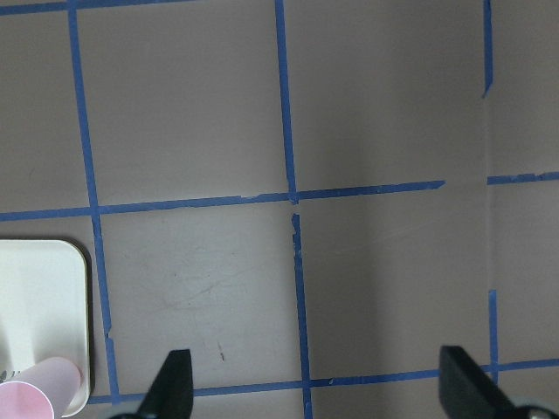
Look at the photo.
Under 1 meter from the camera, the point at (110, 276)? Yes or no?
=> yes
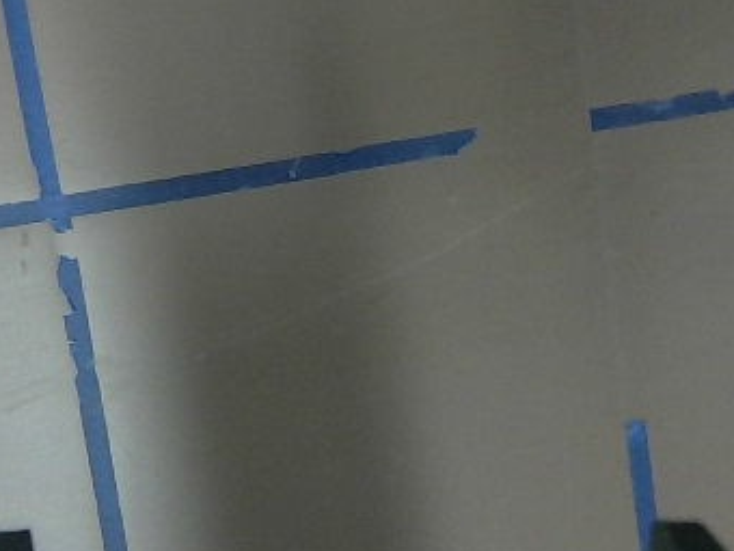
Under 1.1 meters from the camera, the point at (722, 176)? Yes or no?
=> yes
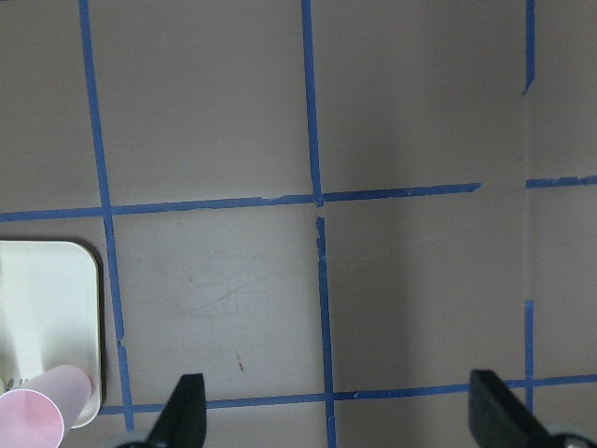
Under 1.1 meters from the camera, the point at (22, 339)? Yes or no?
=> yes
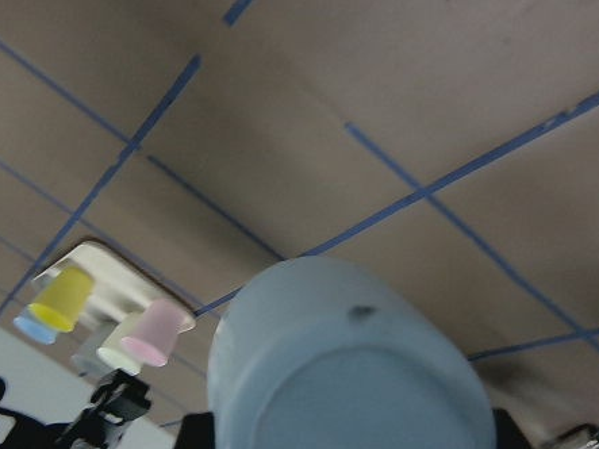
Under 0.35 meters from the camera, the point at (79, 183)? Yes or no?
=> no
